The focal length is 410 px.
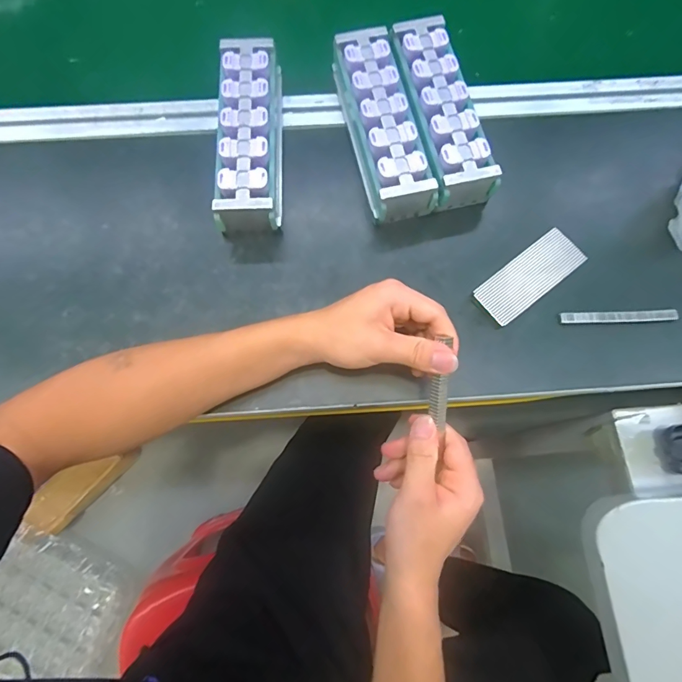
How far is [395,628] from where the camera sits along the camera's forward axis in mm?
292

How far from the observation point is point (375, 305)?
30.4 cm

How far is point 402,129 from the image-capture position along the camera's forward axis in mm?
378

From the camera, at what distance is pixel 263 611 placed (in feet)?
1.368

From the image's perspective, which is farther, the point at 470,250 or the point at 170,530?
the point at 170,530

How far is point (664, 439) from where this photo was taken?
0.442 metres

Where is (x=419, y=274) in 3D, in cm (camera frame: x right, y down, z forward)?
(7.5, -6.3, 39.4)

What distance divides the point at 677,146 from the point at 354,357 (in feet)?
1.434

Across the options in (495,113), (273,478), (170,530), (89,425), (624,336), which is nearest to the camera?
(89,425)

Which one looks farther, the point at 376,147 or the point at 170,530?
the point at 170,530

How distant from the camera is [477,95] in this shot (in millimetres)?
443

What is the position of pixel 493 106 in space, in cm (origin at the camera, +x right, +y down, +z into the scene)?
(16.4, -25.1, 44.2)

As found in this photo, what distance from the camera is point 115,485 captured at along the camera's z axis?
3.366ft

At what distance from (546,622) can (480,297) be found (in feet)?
1.463

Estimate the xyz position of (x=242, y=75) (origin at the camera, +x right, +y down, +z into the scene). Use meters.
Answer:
(-0.094, -0.255, 0.395)

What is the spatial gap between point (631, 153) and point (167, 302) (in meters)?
0.513

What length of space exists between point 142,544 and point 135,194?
2.978 ft

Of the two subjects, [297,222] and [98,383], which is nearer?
[98,383]

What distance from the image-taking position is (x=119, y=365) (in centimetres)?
30.0

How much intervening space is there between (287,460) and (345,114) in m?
0.413

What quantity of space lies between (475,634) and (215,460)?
0.684 meters

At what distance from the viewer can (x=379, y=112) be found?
15.16 inches

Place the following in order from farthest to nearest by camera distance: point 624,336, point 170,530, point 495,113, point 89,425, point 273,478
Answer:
point 170,530 → point 273,478 → point 495,113 → point 624,336 → point 89,425
